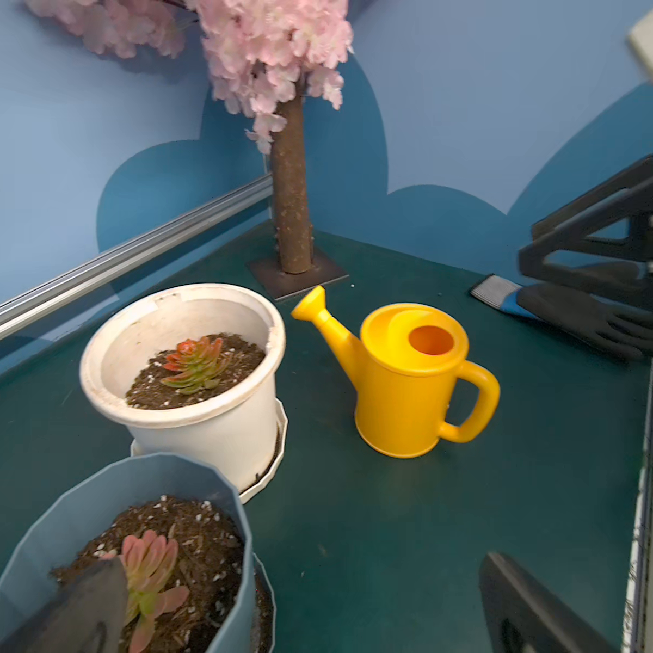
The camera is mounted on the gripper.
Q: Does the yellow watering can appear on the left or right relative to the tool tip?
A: right
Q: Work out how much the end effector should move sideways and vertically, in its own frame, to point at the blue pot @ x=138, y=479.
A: left 114 mm, down 100 mm
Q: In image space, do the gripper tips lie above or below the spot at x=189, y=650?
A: above
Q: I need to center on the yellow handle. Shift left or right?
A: right
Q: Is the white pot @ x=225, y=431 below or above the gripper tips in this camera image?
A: above
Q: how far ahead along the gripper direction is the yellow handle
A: about 220 mm
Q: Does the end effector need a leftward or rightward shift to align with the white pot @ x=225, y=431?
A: left
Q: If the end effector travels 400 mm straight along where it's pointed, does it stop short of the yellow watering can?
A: no
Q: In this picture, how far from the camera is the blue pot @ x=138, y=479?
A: about 252 mm
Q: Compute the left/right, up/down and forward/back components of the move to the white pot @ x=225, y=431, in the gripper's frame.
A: left 61 mm, down 92 mm, forward 163 mm
